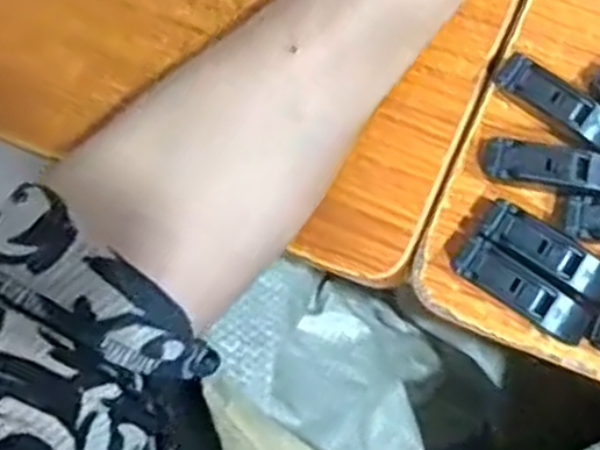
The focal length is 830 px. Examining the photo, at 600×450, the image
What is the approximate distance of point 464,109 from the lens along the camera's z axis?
33.7 cm

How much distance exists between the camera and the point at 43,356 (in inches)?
11.96

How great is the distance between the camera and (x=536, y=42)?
13.04 inches

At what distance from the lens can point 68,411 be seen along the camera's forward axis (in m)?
0.299

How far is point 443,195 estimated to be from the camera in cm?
33.2

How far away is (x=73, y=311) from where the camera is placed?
0.307 metres

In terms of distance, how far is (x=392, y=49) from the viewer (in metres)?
0.312

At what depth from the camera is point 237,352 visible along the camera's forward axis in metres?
0.420

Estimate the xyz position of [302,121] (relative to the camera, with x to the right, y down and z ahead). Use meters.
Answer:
(0.002, -0.038, 0.314)

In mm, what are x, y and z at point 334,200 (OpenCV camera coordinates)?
(15, -10, 346)

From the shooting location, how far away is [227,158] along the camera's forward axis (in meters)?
0.311

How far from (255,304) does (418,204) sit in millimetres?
130

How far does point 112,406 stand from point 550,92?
0.621 feet

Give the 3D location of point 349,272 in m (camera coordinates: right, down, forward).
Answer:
(0.021, 0.018, 0.342)

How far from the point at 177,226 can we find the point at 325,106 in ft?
0.211

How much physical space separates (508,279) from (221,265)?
103mm

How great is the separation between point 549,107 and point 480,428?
1.379 ft
